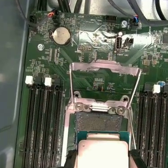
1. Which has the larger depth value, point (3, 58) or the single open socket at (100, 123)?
The single open socket at (100, 123), I'd say.
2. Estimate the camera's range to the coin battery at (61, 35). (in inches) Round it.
8 in.
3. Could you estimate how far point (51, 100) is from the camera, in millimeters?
Approximately 202 mm.
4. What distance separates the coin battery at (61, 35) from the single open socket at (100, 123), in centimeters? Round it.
I'd say 11 cm.
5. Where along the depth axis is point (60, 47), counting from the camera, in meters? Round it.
Looks like 0.21 m.
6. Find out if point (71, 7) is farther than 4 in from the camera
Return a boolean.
True
